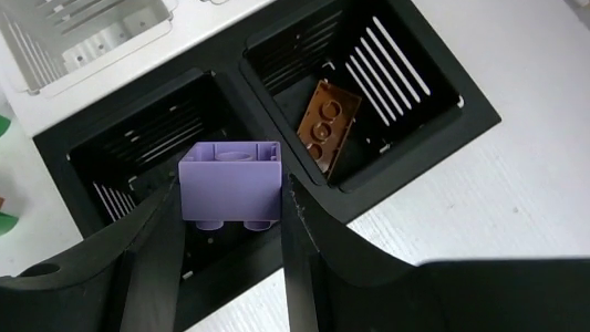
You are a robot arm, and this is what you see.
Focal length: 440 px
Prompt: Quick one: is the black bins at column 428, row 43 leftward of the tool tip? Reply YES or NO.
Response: NO

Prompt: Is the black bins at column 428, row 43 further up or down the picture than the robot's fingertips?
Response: up

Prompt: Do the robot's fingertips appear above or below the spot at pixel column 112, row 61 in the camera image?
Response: below

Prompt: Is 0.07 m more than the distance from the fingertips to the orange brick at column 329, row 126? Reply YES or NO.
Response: NO

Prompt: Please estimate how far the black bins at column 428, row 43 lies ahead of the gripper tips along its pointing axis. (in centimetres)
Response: 8.3 cm

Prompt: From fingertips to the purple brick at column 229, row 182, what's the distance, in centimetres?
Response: 1.5 cm

